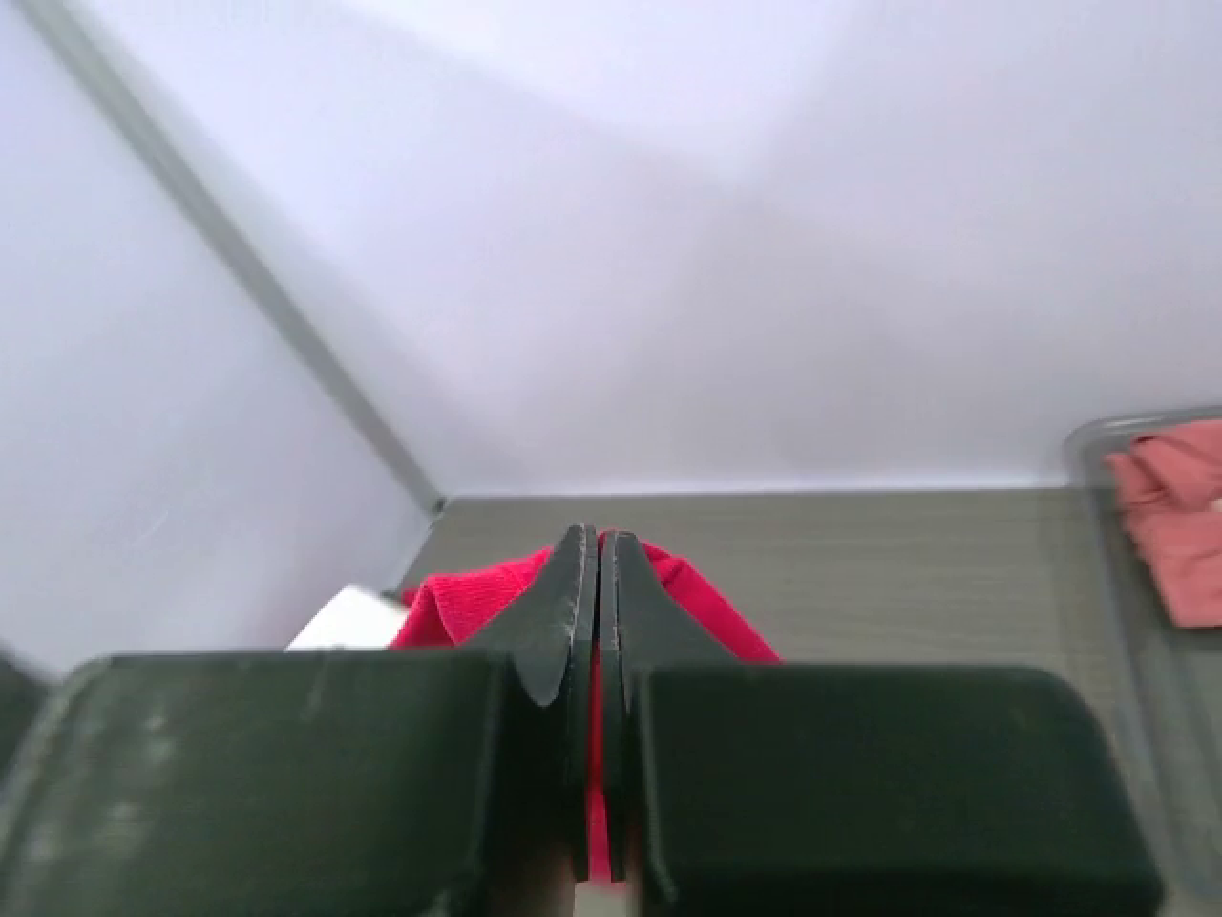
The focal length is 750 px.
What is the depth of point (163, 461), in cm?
86.4
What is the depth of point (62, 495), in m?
0.771
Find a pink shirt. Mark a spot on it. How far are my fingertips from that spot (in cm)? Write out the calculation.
Where the fingertips would meet: pixel (599, 548), depth ≈ 14.9 cm
Pink shirt: pixel (1173, 516), depth ≈ 62.5 cm
Ahead = object depth − fingertip depth = 62.5 − 14.9 = 47.6 cm
Right of the fingertips ≈ 47.6 cm
Down from the fingertips ≈ 3.2 cm
Straight-line distance = √(ahead² + right² + down²) = √(47.6² + 47.6² + 3.2²) = 67.4 cm
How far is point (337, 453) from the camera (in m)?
1.081
